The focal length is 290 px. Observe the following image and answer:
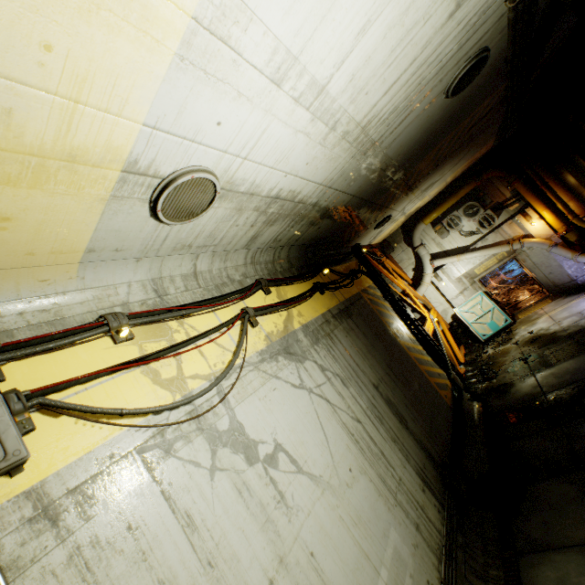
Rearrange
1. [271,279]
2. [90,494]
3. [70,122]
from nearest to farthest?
[70,122], [90,494], [271,279]

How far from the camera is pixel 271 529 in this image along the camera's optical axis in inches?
128

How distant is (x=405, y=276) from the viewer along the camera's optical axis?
632 inches

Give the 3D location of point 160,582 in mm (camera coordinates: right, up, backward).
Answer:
(-1090, -2395, -2414)

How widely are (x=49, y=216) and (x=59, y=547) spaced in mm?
2596

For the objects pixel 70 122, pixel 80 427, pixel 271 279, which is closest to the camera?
pixel 70 122

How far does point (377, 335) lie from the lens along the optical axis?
8422 mm

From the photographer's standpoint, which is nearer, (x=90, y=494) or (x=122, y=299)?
(x=90, y=494)

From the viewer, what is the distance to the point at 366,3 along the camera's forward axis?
2.69 meters

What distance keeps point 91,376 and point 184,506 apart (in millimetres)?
1558

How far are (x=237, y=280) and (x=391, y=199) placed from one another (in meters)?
6.66

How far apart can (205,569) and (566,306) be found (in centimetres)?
1531

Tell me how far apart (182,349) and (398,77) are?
471cm

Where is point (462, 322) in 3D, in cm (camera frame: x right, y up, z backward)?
(901, -158, -1555)

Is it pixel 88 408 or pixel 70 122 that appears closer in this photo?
pixel 70 122

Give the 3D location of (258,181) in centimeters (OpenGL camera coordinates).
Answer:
(-47, 152, -401)

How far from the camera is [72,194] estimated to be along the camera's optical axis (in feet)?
8.10

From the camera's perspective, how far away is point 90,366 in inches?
119

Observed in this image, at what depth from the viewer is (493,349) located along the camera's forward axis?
1291 centimetres

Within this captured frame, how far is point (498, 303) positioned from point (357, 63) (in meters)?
15.5

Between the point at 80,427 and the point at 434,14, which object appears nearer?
the point at 80,427

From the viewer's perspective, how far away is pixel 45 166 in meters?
2.15

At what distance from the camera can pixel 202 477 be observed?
3.10 m
